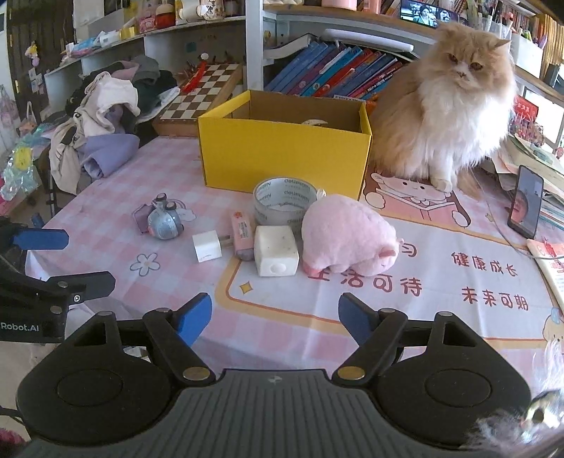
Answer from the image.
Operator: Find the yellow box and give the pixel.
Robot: 282,152
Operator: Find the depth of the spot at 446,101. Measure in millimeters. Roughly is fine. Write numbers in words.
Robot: three hundred two millimetres
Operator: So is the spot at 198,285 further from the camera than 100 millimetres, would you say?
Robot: yes
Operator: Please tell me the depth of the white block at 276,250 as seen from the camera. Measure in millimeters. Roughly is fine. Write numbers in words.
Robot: two hundred seventy millimetres
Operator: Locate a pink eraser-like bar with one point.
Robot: 242,231
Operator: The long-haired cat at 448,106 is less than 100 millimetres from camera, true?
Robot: no
